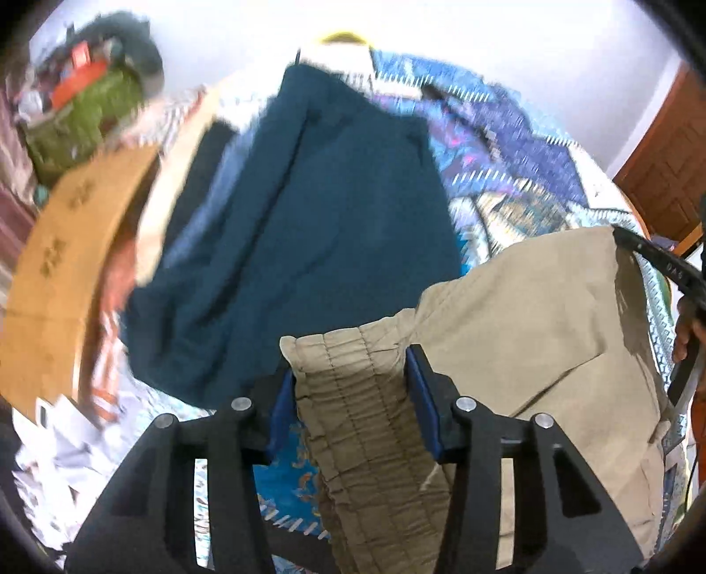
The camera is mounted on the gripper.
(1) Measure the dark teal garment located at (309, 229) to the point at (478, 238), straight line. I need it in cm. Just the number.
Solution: 13.8
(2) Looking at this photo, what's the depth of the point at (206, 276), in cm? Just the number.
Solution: 16.0
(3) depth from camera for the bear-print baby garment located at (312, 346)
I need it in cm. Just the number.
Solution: Not in view.
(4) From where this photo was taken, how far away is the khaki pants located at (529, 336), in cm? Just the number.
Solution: 13.6
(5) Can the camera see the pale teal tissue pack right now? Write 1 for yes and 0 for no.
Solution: 0
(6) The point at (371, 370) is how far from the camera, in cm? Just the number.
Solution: 12.3
